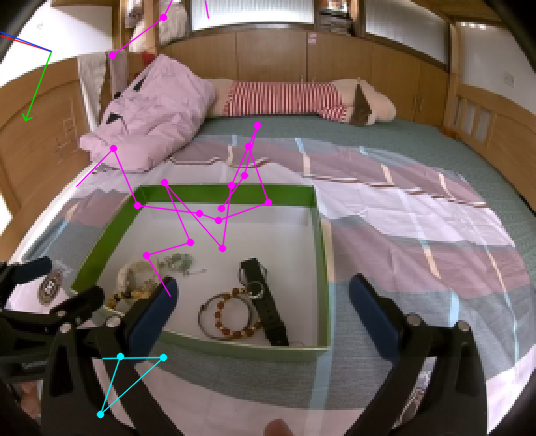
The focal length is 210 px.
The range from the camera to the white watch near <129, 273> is 0.214 m.
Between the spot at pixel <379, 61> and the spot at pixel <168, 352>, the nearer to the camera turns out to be the spot at pixel <168, 352>.
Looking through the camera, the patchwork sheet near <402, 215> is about 0.325 m away.
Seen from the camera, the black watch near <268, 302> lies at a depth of 0.192 m.
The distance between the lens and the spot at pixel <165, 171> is 0.473 m.
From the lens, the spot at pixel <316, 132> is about 0.658 m away.
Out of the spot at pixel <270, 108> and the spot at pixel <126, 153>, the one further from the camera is the spot at pixel <270, 108>.
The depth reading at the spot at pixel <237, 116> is 0.851 m.
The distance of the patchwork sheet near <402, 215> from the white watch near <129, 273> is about 0.450 m.
